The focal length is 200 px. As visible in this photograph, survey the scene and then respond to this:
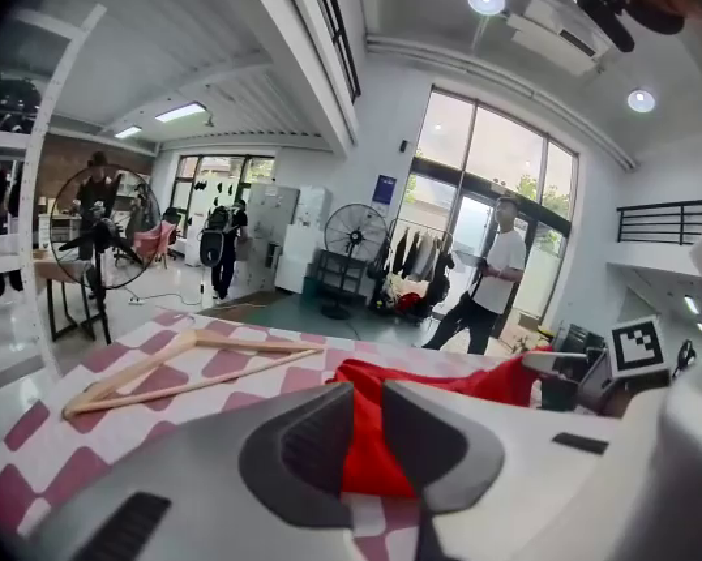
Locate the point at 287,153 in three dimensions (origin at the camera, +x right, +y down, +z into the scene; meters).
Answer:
(-1.178, -2.325, 3.203)

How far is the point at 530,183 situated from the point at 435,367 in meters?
4.467

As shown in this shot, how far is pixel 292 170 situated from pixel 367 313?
2803 mm

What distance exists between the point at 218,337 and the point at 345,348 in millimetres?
272

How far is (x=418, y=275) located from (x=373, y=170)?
1871 mm

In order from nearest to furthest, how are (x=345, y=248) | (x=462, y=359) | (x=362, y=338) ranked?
(x=462, y=359) < (x=362, y=338) < (x=345, y=248)

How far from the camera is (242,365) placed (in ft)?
0.992

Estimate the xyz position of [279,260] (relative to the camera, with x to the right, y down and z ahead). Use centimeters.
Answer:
(-109.7, -31.4, 296.3)

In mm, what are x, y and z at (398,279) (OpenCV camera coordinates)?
(764, -13, 3097)

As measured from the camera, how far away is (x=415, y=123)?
9.095 ft

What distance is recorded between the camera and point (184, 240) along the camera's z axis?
3.704 meters

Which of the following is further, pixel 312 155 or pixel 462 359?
pixel 312 155

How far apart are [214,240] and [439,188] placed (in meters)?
3.562

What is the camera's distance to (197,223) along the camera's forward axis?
352.3cm

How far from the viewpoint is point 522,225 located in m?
2.895

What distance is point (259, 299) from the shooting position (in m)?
2.698

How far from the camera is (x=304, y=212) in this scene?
9.649 feet

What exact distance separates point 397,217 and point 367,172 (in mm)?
890

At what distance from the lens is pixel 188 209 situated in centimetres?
397.7

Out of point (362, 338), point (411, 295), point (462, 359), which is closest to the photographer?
point (462, 359)

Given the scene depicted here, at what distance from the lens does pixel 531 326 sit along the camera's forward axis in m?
2.589

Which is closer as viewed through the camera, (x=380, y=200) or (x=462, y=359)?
(x=462, y=359)

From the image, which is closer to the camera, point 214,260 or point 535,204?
point 214,260
